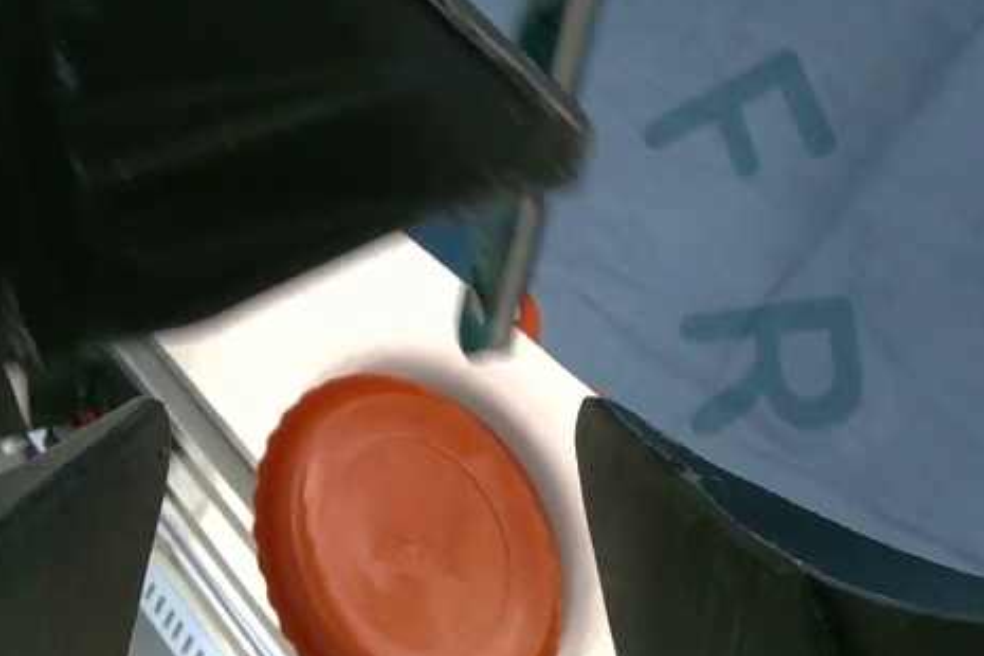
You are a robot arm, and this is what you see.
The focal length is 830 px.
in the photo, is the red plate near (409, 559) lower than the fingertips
yes
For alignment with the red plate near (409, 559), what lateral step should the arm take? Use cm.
right by 1.3 cm
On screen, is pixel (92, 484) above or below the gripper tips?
below
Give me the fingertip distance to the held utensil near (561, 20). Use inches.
2.9 in
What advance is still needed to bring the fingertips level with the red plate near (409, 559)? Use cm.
7.9 cm
